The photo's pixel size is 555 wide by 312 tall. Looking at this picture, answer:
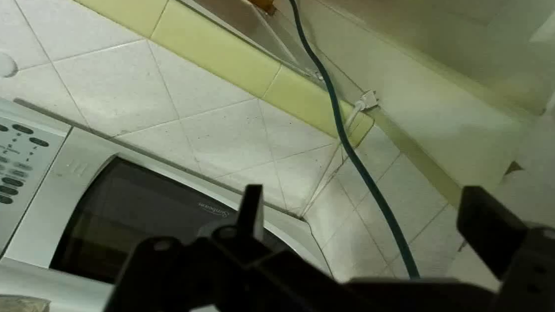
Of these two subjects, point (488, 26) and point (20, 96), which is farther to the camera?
point (488, 26)

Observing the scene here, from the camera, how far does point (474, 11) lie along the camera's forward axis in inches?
25.22

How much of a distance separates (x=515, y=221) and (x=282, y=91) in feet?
1.300

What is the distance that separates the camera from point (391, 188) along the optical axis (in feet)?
1.604

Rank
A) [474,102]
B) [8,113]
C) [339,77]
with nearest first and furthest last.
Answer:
[8,113]
[474,102]
[339,77]

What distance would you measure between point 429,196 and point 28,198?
1.365 ft

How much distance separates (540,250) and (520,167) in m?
0.086

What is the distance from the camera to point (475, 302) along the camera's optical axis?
86 mm

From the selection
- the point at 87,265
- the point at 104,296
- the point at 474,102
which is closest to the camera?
the point at 104,296

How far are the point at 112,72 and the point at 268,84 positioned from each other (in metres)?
0.189

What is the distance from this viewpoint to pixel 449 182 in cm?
42.2

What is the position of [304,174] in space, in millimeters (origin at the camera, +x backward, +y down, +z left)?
(-591, 30, -45)

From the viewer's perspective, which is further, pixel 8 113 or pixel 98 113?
pixel 98 113

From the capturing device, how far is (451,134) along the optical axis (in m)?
0.449

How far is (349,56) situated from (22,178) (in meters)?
0.547

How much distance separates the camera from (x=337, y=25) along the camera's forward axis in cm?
77.9

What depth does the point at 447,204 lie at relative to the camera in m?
0.411

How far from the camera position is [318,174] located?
0.598m

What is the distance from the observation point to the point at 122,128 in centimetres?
48.2

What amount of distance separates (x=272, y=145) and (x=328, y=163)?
0.102 meters

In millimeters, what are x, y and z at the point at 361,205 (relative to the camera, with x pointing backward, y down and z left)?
(-524, 73, -122)

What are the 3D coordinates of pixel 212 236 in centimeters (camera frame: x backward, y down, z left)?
(-11.5, 2.5, 2.0)

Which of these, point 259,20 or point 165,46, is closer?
point 165,46
